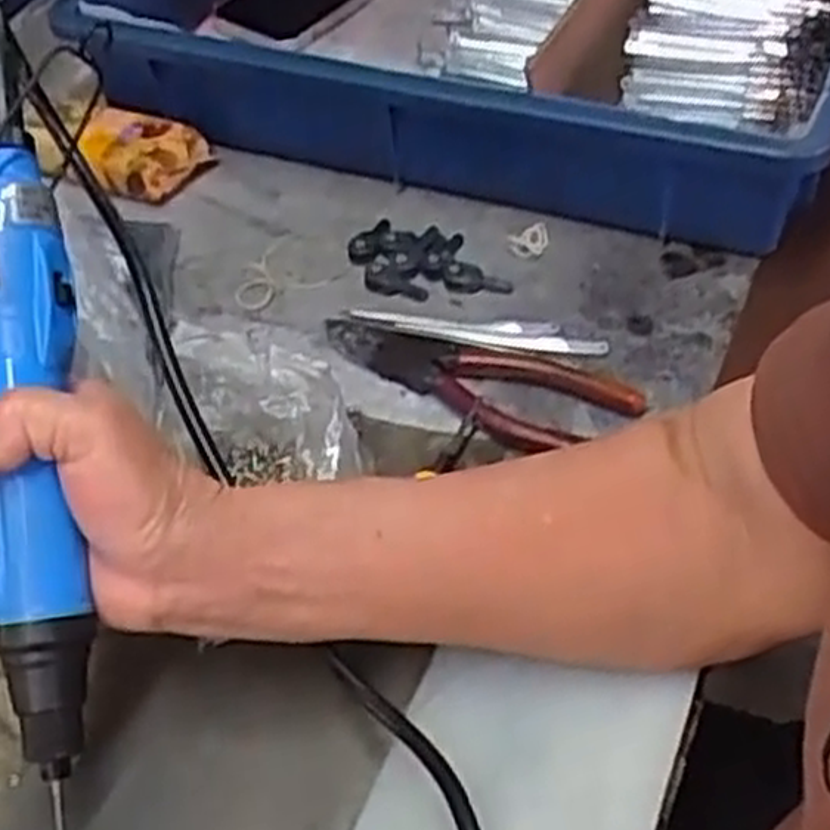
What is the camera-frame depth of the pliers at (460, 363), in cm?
54.3
